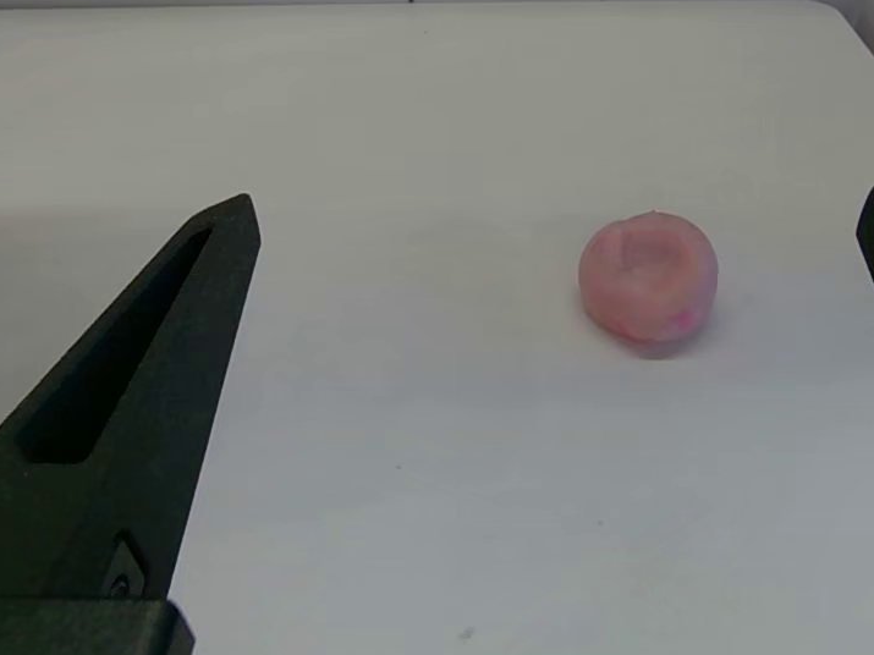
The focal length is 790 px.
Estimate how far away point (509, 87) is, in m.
0.538
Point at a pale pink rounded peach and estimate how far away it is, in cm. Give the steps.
Location: (648, 258)
Edge pixels: (578, 278), (716, 278)
Apparent span = 716 - 578 = 138 px
Physical span: about 5.8 cm
Distance from the camera = focal length * physical span / apparent span = 790 * 5.8 / 138 = 33.2 cm
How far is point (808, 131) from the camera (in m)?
0.482
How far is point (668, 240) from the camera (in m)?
0.343
